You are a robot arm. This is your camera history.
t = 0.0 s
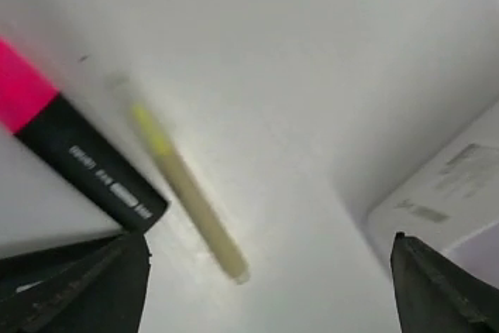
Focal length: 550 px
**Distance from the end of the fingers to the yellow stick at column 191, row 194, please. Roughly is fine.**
14 cm

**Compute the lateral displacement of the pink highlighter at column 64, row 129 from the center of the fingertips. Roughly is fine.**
Left by 9 cm

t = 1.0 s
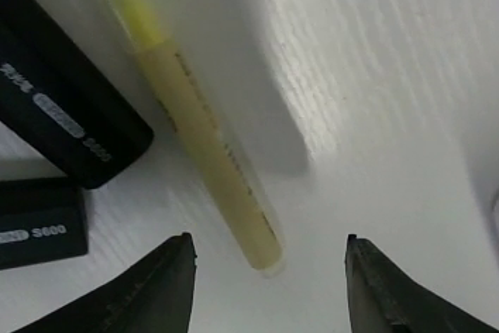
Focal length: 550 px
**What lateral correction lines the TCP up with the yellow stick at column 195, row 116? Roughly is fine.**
Left by 2 cm

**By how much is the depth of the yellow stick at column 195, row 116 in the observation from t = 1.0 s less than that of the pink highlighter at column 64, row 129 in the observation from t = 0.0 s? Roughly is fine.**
9 cm

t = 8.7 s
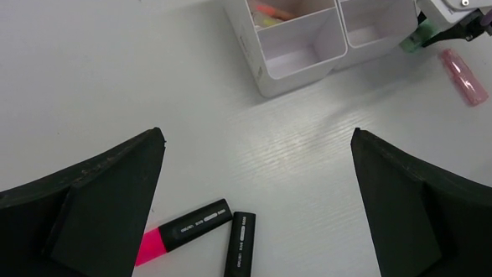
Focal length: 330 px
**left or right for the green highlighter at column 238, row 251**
Left

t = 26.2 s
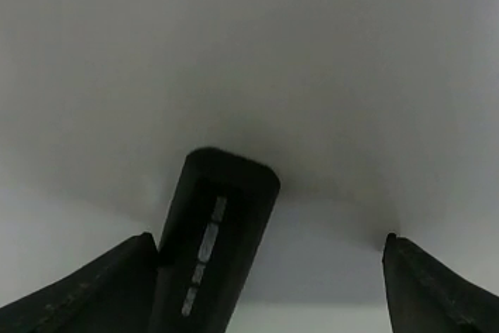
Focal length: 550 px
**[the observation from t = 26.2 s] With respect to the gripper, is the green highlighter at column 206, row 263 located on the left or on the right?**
Left

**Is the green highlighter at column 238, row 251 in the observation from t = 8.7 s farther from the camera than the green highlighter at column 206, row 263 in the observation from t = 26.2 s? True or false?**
True

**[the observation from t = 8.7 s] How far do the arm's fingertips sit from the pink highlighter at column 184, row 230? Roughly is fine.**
23 cm

